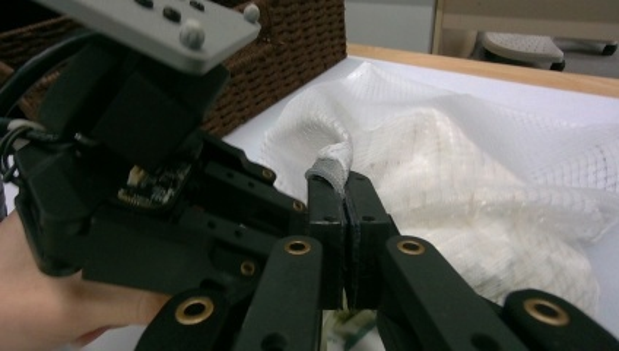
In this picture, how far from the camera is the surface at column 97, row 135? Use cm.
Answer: 7.2 centimeters from the camera.
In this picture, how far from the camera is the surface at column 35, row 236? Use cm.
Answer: 8.0 centimeters from the camera.
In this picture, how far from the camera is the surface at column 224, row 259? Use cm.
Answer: 9.0 centimeters from the camera.
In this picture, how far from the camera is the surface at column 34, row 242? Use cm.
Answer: 8.1 centimeters from the camera.
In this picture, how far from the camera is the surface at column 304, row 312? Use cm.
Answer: 6.3 centimeters from the camera.
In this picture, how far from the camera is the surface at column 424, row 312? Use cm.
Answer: 6.3 centimeters from the camera.
